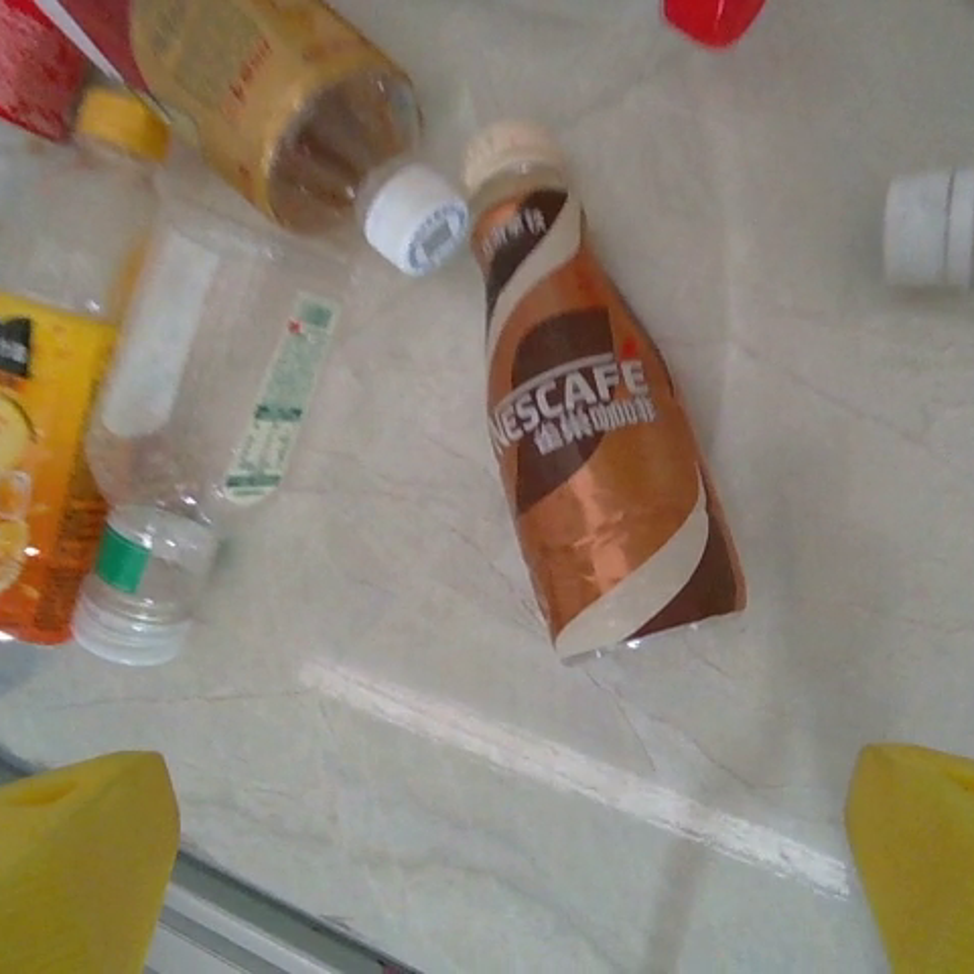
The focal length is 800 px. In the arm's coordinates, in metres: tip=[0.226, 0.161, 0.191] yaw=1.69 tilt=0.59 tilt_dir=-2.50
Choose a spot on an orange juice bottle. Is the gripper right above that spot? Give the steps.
Orange juice bottle: pixel (19, 467)
Going straight down, the gripper lands at: (649, 648)
Offset right in the image ≈ -0.221 m
Offset up in the image ≈ 0.053 m
Image right, in the arm's axes = (cos(yaw), sin(yaw)) = (cos(1.69), sin(1.69)) = (-0.119, 0.993)
Image up, in the arm's axes = (-sin(yaw), cos(yaw)) = (-0.993, -0.119)
Move = offset right × image right + offset up × image up = -0.221 × (-0.119, 0.993) + 0.053 × (-0.993, -0.119) = (-0.026, -0.226) m
Target = tip + move = (0.226, 0.161) + (-0.026, -0.226) = (0.200, -0.065) m
Distance to move = √((-0.026)² + (-0.226)²) = 0.227 m
Lined up (within 0.02 m)? 0.227 ≥ 0.02, so no
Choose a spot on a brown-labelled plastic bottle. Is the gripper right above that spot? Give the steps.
Brown-labelled plastic bottle: pixel (597, 477)
Going straight down, the gripper lands at: (649, 648)
Offset right in the image ≈ -0.013 m
Offset up in the image ≈ 0.043 m
Image right, in the arm's axes = (cos(yaw), sin(yaw)) = (cos(1.69), sin(1.69)) = (-0.119, 0.993)
Image up, in the arm's axes = (-sin(yaw), cos(yaw)) = (-0.993, -0.119)
Move = offset right × image right + offset up × image up = -0.013 × (-0.119, 0.993) + 0.043 × (-0.993, -0.119) = (-0.041, -0.018) m
Target = tip + move = (0.226, 0.161) + (-0.041, -0.018) = (0.185, 0.143) m
Distance to move = √((-0.041)² + (-0.018)²) = 0.045 m
Lined up (within 0.02 m)? 0.045 ≥ 0.02, so no
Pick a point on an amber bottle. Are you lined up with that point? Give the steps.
Amber bottle: pixel (272, 92)
Going straight down, the gripper lands at: (649, 648)
Offset right in the image ≈ -0.106 m
Offset up in the image ≈ 0.159 m
Image right, in the arm's axes = (cos(yaw), sin(yaw)) = (cos(1.69), sin(1.69)) = (-0.119, 0.993)
Image up, in the arm's axes = (-sin(yaw), cos(yaw)) = (-0.993, -0.119)
Move = offset right × image right + offset up × image up = -0.106 × (-0.119, 0.993) + 0.159 × (-0.993, -0.119) = (-0.145, -0.124) m
Target = tip + move = (0.226, 0.161) + (-0.145, -0.124) = (0.081, 0.037) m
Distance to move = √((-0.145)² + (-0.124)²) = 0.191 m
Lined up (within 0.02 m)? 0.191 ≥ 0.02, so no
